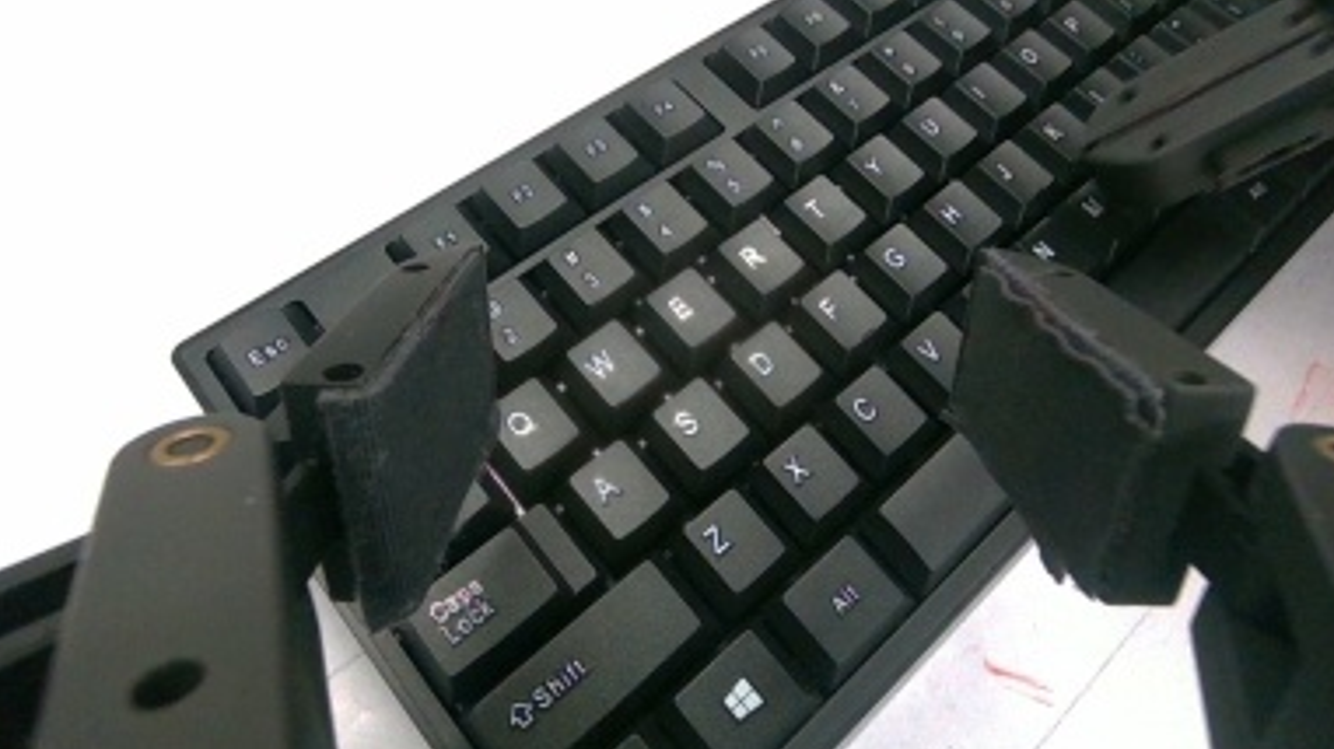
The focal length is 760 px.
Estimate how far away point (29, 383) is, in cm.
15.1
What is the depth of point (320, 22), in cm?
19.8
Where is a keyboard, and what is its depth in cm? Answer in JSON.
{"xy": [740, 530], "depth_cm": 13.0}
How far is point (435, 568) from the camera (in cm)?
9.0
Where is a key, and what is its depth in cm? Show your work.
Location: (554, 712)
Edges: (553, 642), (621, 722)
Span in the image = sqrt((621 - 553)^2 + (722 - 642)^2) = 105 px
True span: about 1.6 cm
Distance from the camera = focal length * true span / span in the image = 760 * 1.6 / 105 = 11.6 cm
